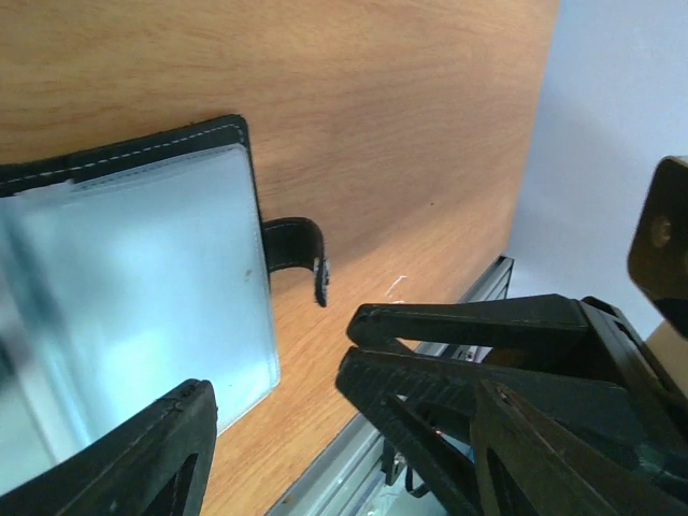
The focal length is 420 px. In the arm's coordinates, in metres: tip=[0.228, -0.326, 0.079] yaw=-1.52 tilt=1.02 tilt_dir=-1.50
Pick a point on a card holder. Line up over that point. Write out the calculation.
Card holder: pixel (140, 252)
Spot straight below the gripper: (187, 330)
Gap right in the image ~ -0.008 m
Gap up in the image ~ 0.027 m
Image right, in the arm's axes = (cos(yaw), sin(yaw)) = (cos(-1.52), sin(-1.52)) = (0.051, -0.999)
Image up, in the arm's axes = (-sin(yaw), cos(yaw)) = (0.999, 0.051)
Move = gap right * image right + gap up * image up = -0.008 * (0.051, -0.999) + 0.027 * (0.999, 0.051) = (0.027, 0.009) m
Goal = tip + move = (0.228, -0.326) + (0.027, 0.009) = (0.255, -0.317) m
Distance to move = sqrt(0.027**2 + 0.009**2) = 0.028 m
Already lined up (within 0.02 m)? 0.028 >= 0.02, so no
